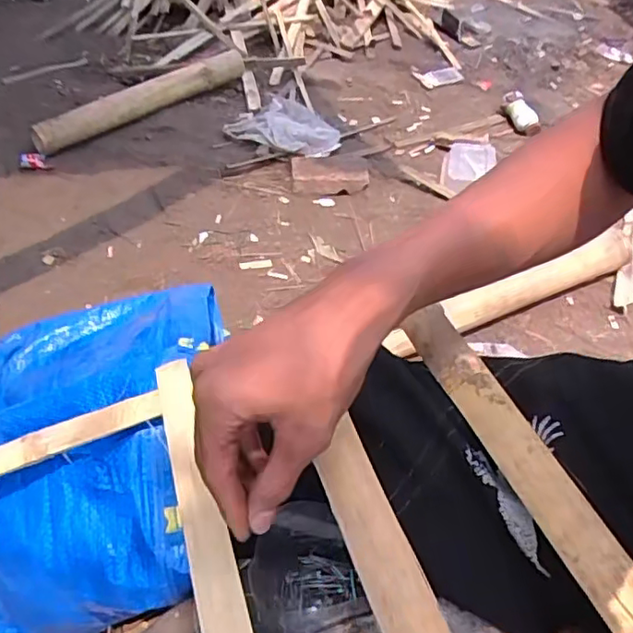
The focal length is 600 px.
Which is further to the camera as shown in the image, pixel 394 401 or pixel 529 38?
pixel 529 38

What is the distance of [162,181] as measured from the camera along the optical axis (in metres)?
1.213

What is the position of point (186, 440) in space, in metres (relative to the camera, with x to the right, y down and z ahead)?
(-0.090, 0.086, 0.422)

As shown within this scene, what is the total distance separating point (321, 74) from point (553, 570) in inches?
56.17

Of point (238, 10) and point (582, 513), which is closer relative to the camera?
point (582, 513)

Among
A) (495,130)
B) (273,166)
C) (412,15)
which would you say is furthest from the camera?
(412,15)

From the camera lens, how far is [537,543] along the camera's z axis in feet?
1.263

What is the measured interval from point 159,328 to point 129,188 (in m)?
0.618

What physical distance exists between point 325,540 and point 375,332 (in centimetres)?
25.3

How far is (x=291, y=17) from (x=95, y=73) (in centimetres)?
55.2

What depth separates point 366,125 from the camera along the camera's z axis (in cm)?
142.5

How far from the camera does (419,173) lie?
4.233 feet

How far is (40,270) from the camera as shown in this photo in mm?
1056

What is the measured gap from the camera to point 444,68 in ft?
5.337

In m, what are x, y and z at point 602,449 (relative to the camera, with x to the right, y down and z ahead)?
(0.185, 0.086, 0.385)

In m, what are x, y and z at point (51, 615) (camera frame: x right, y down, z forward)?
(-0.237, 0.267, 0.554)

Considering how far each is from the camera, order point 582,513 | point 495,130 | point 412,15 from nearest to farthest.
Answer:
point 582,513 → point 495,130 → point 412,15

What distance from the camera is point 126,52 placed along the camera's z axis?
1652 millimetres

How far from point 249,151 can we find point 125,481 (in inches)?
36.92

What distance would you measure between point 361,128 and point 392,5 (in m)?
0.728

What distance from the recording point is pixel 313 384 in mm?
302

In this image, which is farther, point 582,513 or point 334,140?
point 334,140

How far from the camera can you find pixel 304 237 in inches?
43.92
